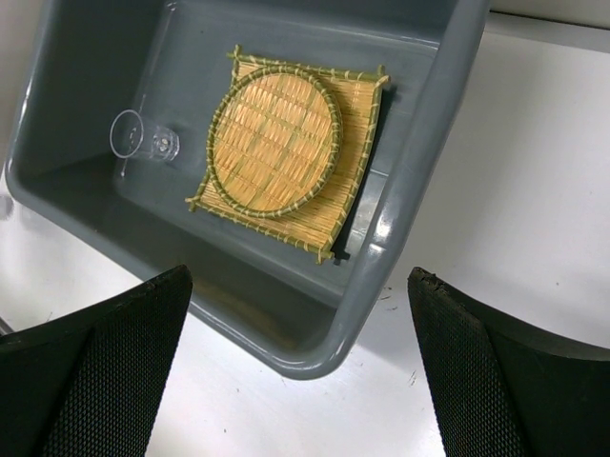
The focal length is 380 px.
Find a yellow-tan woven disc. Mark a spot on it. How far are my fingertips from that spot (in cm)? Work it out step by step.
Where the fingertips would meet: pixel (298, 273), depth ≈ 14.9 cm
Yellow-tan woven disc: pixel (274, 138), depth ≈ 44.3 cm
Forward = object depth − fingertip depth = 44.3 − 14.9 = 29.4 cm
Right of the fingertips ≈ -4.1 cm
Down from the fingertips ≈ -12.3 cm
Straight-line distance = √(forward² + right² + down²) = √(29.4² + (-4.1)² + (-12.3)²) = 32.1 cm
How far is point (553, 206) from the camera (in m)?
0.349
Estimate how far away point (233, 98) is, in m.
0.459
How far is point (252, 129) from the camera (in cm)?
45.5
